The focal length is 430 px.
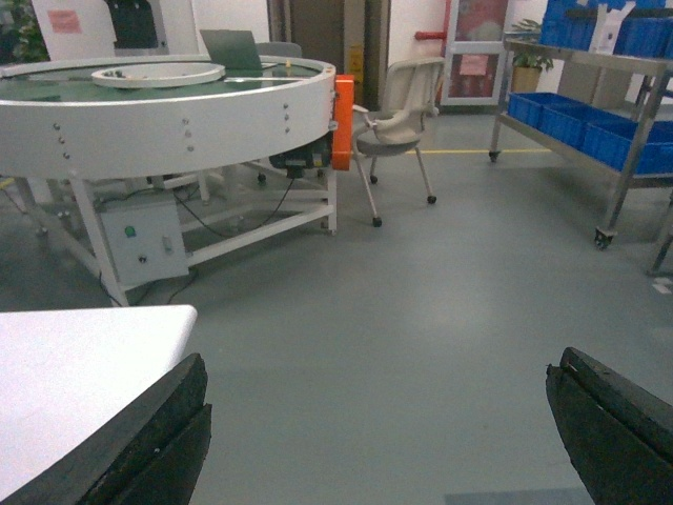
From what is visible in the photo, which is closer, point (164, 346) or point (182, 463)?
point (182, 463)

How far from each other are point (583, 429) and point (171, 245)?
1685mm

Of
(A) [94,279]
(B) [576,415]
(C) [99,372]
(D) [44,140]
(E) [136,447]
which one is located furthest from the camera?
(A) [94,279]

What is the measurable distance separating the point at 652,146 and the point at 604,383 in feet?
8.008

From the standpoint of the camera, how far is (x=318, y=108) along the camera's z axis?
5.739 feet

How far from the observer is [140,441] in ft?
0.237

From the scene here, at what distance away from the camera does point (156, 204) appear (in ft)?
5.006

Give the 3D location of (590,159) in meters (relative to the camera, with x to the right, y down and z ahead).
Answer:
(1.315, -0.567, 2.273)

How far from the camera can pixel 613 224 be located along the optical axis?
84.85 inches

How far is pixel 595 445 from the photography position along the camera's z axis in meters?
0.088

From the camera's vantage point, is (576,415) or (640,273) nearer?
(576,415)

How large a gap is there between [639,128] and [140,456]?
239.8 centimetres

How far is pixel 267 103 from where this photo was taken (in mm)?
1507

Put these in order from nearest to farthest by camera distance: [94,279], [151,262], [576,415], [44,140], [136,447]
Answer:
[136,447]
[576,415]
[44,140]
[151,262]
[94,279]

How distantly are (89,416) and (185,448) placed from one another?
0.390 metres

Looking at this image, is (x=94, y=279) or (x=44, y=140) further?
(x=94, y=279)

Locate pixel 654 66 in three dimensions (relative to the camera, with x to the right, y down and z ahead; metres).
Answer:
(1.331, -0.856, 1.824)

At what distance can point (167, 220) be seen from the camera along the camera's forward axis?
1.567 m

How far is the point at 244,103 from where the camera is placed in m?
1.450

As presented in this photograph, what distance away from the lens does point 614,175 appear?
82.59 inches

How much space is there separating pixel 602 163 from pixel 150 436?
2.615m

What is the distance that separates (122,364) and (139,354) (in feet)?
0.063

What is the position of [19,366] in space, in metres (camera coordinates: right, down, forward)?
(-0.349, 0.109, 0.454)
